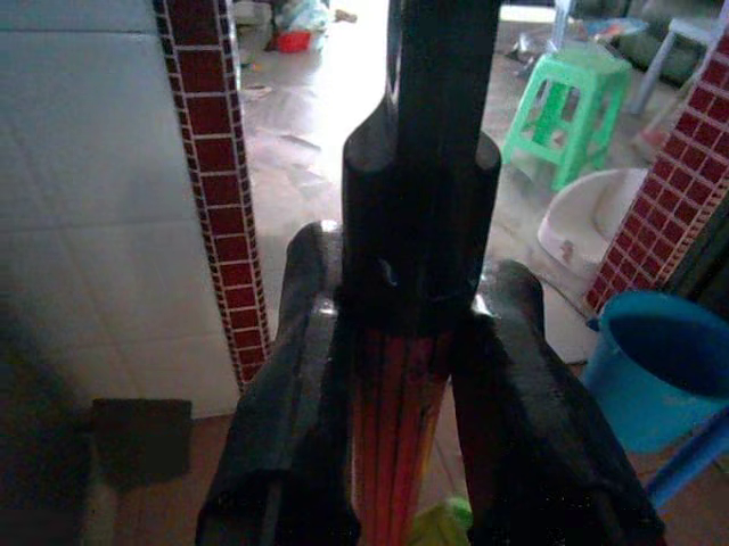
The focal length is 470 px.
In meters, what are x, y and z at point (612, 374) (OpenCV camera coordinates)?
(0.461, 0.195, 0.877)

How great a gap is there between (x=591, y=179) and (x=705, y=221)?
50.6 centimetres

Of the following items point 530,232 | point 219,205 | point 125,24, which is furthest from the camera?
point 530,232

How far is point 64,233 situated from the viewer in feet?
1.972

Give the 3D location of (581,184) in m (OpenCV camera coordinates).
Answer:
(0.624, -0.257, 1.361)

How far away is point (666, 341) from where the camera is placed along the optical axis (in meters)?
0.976

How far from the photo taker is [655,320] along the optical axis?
96.3 cm

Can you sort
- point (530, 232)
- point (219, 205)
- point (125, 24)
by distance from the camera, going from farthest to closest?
point (530, 232) → point (219, 205) → point (125, 24)

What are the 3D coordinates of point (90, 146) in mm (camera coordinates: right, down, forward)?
(-322, -146, 534)

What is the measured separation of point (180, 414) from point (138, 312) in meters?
0.261

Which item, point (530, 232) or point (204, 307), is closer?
point (204, 307)

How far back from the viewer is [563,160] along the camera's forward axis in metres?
1.589

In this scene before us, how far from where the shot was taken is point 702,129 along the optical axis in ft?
2.892

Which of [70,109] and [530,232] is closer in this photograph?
[70,109]

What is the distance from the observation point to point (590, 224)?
1432 millimetres

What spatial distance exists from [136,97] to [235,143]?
11.3 cm

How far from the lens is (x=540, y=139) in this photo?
1.867 meters

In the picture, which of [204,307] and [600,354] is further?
[600,354]

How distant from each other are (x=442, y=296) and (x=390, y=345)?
0.014m

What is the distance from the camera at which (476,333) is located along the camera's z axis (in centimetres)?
8.3

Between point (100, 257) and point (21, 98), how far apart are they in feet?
0.722

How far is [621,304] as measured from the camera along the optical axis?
3.059ft

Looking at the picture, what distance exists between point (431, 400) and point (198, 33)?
0.496 m
